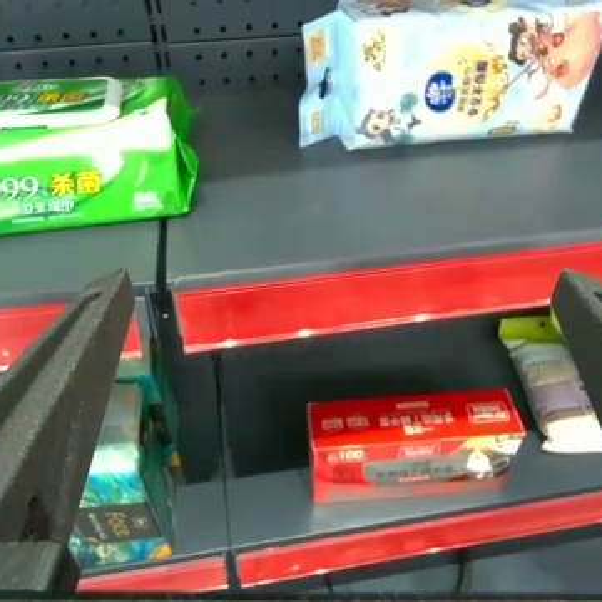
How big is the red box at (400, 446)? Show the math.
Real size ≈ 23.5 cm
Edges: (312, 453), (522, 437)
Apparent size = √((522 − 312)² + (453 − 437)²) = 211 px
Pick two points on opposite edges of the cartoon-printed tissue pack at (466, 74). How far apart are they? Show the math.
Real size ≈ 23.3 cm
Edges: (306, 74), (589, 74)
Apparent size = 589 − 306 = 283 px
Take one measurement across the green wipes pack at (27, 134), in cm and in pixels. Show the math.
Real size ≈ 11.2 cm
Edges: (22, 80), (37, 230)
Apparent size = √((37 − 22)² + (230 − 80)²) = 151 px
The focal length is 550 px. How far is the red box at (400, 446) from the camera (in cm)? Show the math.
Depth = focal length × real size ÷ apparent size = 550 × 23.5 ÷ 211 = 61.3 cm
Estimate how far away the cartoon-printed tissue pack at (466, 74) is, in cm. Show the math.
Depth = focal length × real size ÷ apparent size = 550 × 23.3 ÷ 283 = 45.3 cm
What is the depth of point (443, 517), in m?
0.661
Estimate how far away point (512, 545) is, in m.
1.009
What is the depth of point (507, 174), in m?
0.435
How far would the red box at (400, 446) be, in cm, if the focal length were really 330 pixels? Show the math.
Depth = focal length × real size ÷ apparent size = 330 × 23.5 ÷ 211 = 36.8 cm
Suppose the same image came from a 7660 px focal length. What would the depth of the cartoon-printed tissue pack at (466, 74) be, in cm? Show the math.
Depth = focal length × real size ÷ apparent size = 7660 × 23.3 ÷ 283 = 630.7 cm
